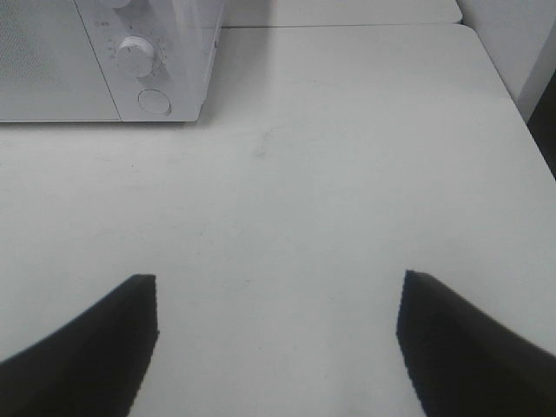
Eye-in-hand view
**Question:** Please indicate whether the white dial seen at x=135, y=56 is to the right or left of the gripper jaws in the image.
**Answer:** Left.

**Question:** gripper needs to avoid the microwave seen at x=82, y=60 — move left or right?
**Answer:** Right.

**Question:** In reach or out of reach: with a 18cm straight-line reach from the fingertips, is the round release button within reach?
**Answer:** No.

